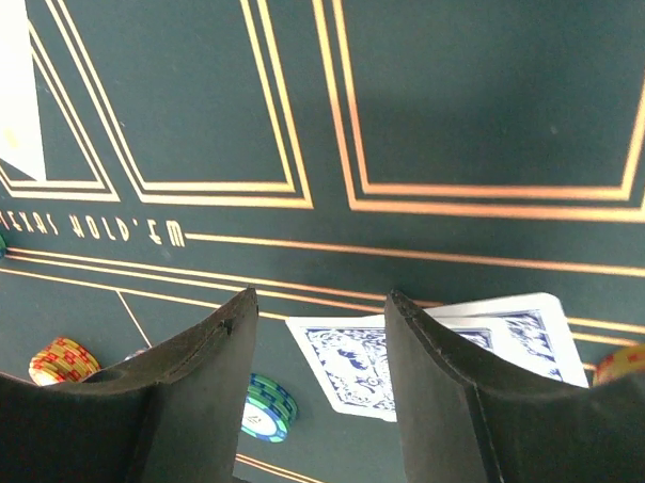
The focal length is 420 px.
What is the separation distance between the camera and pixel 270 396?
211mm

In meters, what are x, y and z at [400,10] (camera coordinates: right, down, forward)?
(0.018, -0.053, 0.096)

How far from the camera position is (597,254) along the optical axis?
0.111 m

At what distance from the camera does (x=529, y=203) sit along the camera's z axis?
11.0 centimetres

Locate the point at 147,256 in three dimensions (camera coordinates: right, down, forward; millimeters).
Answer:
(-81, 7, 194)

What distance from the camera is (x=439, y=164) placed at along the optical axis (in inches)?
4.49

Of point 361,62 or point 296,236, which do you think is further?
point 296,236

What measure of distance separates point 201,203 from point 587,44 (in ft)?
0.418

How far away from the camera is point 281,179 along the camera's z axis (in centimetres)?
13.8

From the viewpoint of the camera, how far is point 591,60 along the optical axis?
0.288ft

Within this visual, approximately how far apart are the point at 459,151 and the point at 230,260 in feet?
0.333

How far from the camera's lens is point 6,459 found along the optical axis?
0.038 meters

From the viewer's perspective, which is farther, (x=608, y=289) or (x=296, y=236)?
(x=296, y=236)

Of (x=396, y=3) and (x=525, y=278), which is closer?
(x=396, y=3)

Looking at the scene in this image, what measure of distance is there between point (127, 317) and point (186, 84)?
6.15 inches

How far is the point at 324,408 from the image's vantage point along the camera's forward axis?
0.211 metres

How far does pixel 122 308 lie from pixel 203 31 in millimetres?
170

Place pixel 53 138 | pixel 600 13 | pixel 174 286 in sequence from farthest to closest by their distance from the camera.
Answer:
pixel 174 286, pixel 53 138, pixel 600 13

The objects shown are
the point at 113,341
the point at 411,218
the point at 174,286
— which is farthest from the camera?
the point at 113,341

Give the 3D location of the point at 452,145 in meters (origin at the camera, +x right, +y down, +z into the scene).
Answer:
(0.034, -0.025, 0.110)

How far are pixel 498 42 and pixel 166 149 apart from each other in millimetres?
112

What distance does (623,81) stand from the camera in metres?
0.088

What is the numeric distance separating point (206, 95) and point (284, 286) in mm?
77
